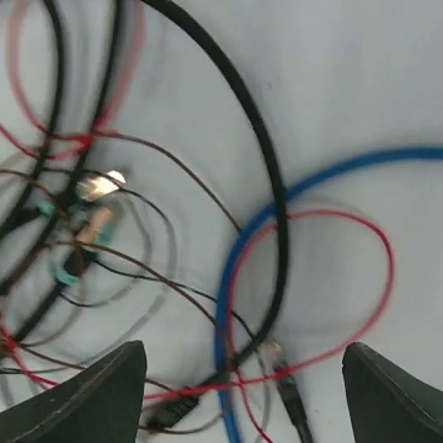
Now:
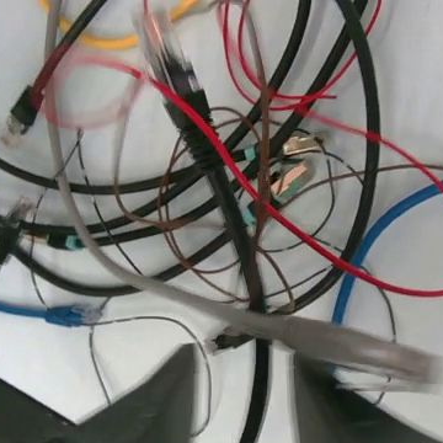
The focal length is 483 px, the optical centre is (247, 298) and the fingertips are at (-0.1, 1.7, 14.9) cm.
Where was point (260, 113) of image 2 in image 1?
[40, 165]
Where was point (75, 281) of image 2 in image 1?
out of view
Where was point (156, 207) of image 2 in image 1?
out of view
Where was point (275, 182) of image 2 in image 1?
[81, 232]
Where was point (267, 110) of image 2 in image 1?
[47, 159]
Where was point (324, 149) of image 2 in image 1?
[123, 188]
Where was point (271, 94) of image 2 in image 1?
[47, 137]
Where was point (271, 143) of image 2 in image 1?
[62, 196]
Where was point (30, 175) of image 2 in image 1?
out of view
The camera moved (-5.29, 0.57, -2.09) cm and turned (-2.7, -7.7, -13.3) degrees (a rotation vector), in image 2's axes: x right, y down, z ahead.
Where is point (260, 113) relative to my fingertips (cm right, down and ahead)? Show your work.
Same point in image 1: (40, 165)
Lens distortion: small
Corrected for the turn = (40, 165) rotated by (2.7, 7.7, 13.3) degrees = (147, 111)
Parallax in x = 147 - 260 = -113 px
Pixels from centre = 147 - 247 = -100 px
Depth = (focal length * move right - pixels from centre * move ahead) / parallax = (483 * (-5.29) - (-100) * (-2.09)) / (-113) = (-2555.07 - 209) / (-113) = -2764.07 / (-113) = 24.5 cm
Right of the camera = (x - centre x) * depth / focal length = (260 - 247) * 24.5 / 483 = 0.7 cm
Down from the camera = (y - centre y) * depth / focal length = (113 - 298) * 24.5 / 483 = -9.4 cm
From the fingertips = (right, down, depth) - fingertips = (0.7, -9.4, 24.5) - (-0.1, 1.7, 14.9) = (0.8, -11.1, 9.6) cm
Between the fingers? no
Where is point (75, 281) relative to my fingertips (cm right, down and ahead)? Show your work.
Same point in image 1: out of view, so can't triangulate
Depth by eye ≈ 32.3 cm
Right of the camera = (x - centre x) * depth / focal length = (75 - 247) * 32.3 / 483 = -11.5 cm
Down from the camera = (y - centre y) * depth / focal length = (281 - 298) * 32.3 / 483 = -1.1 cm
From the fingertips = (right, down, depth) - fingertips = (-11.5, -1.1, 32.3) - (-0.1, 1.7, 14.9) = (-11.4, -2.8, 17.4) cm
Between the fingers? no
